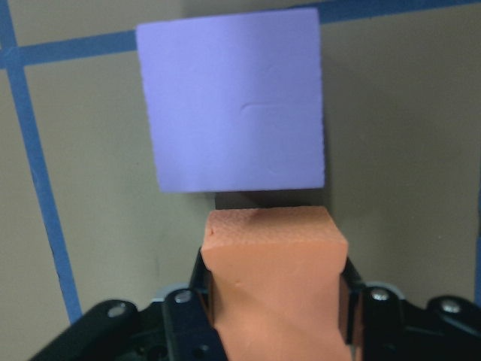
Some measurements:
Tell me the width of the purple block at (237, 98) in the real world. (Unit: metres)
approx. 0.061 m

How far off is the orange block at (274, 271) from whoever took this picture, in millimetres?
approx. 132 mm

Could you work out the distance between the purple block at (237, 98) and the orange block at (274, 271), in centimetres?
approx. 6.5 cm

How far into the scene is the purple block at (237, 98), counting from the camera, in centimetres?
approx. 12.1 cm

